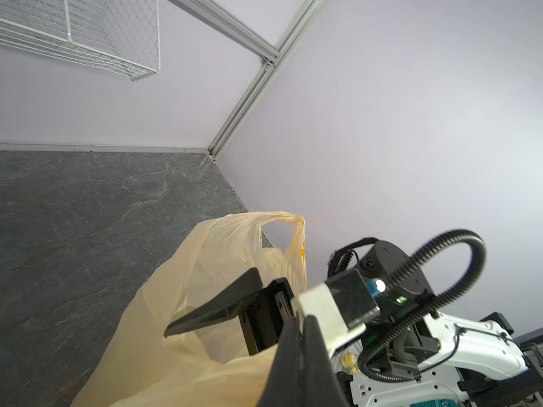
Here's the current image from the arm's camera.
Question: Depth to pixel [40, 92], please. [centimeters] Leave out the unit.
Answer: 46.6

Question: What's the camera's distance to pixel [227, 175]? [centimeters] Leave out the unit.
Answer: 92.9

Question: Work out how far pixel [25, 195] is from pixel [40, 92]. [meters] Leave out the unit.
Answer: 0.179

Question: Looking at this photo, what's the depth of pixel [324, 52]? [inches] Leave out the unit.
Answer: 26.5

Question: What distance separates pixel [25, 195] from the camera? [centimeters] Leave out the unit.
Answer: 45.1

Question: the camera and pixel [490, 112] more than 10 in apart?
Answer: yep

